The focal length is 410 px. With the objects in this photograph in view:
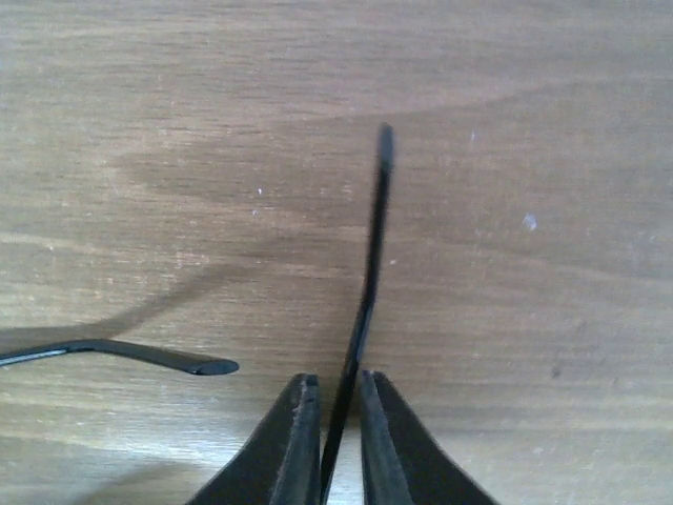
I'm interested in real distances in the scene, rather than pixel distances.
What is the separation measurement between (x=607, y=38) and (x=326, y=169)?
0.229 feet

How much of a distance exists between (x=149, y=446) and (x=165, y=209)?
57 mm

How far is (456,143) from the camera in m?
0.093

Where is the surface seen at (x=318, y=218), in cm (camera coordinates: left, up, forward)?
(0.5, 0.8, 9.4)

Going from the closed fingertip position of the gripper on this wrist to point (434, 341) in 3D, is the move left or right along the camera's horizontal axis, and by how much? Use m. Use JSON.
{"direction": "right", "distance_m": 0.022}

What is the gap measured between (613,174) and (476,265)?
0.124 ft

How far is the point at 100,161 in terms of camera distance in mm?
93

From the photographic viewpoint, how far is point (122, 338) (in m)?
0.096

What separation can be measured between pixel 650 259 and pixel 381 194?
6.5 cm

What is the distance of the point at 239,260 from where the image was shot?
0.095 m

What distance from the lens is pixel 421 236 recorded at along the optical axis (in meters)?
0.095

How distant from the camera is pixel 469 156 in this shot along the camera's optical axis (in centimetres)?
9.3

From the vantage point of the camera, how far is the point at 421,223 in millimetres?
95

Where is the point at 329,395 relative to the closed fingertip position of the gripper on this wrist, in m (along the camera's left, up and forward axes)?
(0.003, -0.001, 0.002)

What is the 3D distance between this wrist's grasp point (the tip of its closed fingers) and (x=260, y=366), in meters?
0.020

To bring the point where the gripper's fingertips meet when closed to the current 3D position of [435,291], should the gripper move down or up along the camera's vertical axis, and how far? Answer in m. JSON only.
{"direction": "up", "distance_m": 0.024}

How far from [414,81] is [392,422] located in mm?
71

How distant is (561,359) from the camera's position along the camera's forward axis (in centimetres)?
9.8

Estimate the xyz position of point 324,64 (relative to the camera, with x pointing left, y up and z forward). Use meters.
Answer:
(0.003, 0.042, 0.091)

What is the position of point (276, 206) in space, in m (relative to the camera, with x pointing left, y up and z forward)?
(0.014, 0.011, 0.094)

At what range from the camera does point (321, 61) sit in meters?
0.091

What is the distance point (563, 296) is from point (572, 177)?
0.091 ft
